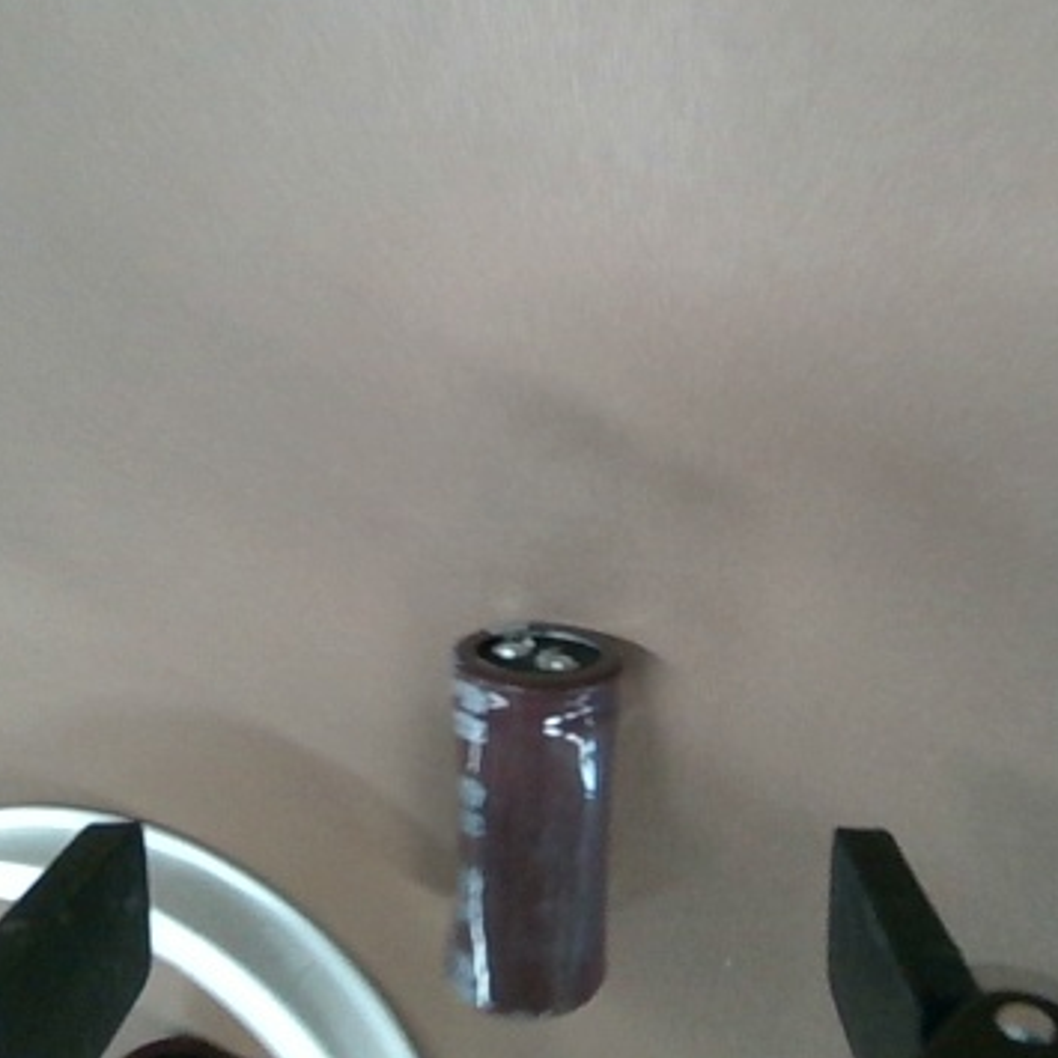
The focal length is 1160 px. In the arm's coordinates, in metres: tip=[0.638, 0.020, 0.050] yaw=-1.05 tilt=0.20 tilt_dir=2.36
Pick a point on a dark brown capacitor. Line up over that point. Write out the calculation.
Dark brown capacitor: at (543, 815)
Going straight down, the gripper lands at: (530, 807)
Gap right in the image ≈ 0.002 m
Gap up in the image ≈ -0.002 m
Image right, in the arm's axes = (cos(yaw), sin(yaw)) = (cos(-1.05), sin(-1.05)) = (0.498, -0.867)
Image up, in the arm's axes = (-sin(yaw), cos(yaw)) = (0.867, 0.498)
Move = gap right * image right + gap up * image up = 0.002 * (0.498, -0.867) + (-0.002) * (0.867, 0.498) = (-0.001, -0.003) m
Goal = tip + move = (0.638, 0.020) + (-0.001, -0.003) = (0.637, 0.017) m
Distance to move = sqrt((-0.001)^2 + (-0.003)^2) = 0.003 m
Lined up before moving (within 0.02 m)? 0.003 < 0.02, so yes
